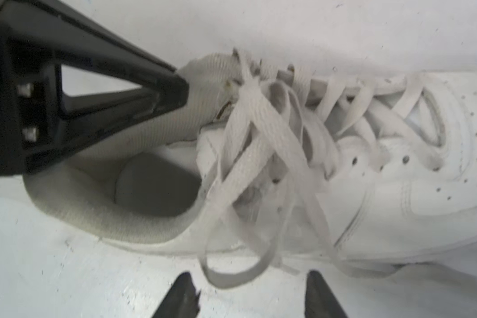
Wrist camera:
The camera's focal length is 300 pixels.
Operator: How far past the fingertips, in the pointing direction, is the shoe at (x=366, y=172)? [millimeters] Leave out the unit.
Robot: 66
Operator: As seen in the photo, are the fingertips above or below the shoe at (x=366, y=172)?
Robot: below
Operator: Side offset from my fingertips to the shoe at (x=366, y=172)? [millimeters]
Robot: 60 right
